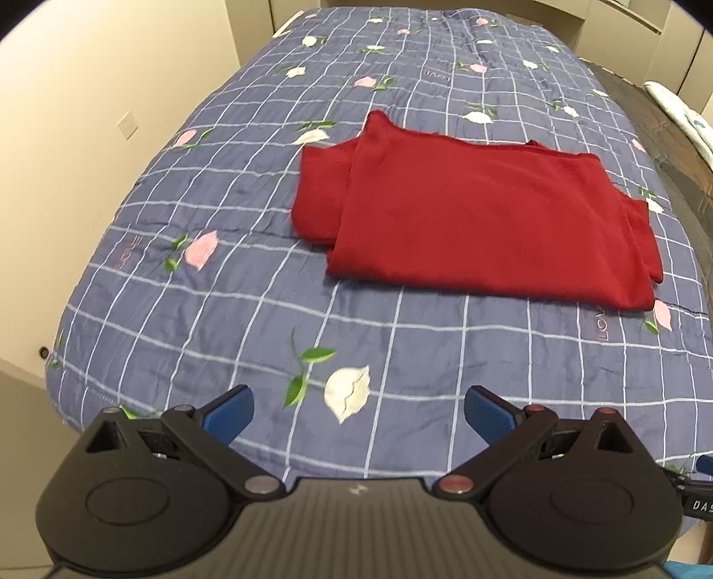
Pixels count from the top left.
Input: Nearer to camera: the spot at pixel 289,322, or the spot at pixel 510,181?
Output: the spot at pixel 289,322
Input: Compare the depth of the spot at pixel 417,66 and the spot at pixel 524,157. Which is farther?
Output: the spot at pixel 417,66
Input: Compare the depth of the spot at pixel 448,467 and the spot at pixel 303,206. Which is farther?
Output: the spot at pixel 303,206
